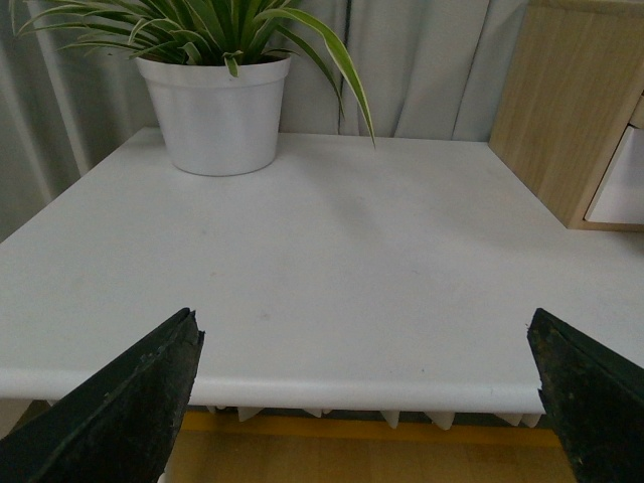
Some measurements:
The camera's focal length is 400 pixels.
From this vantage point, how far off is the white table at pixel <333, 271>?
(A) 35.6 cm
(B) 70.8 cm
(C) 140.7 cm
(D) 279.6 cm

(A) 35.6 cm

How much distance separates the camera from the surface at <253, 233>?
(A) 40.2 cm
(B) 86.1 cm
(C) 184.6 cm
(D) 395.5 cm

(A) 40.2 cm

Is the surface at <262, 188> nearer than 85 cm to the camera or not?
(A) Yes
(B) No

(A) Yes

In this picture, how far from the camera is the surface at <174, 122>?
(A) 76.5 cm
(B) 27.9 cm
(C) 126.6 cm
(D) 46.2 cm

(D) 46.2 cm

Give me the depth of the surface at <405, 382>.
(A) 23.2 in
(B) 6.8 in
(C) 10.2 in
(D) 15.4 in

(C) 10.2 in

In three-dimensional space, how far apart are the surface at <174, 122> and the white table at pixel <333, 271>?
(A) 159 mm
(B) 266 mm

(B) 266 mm

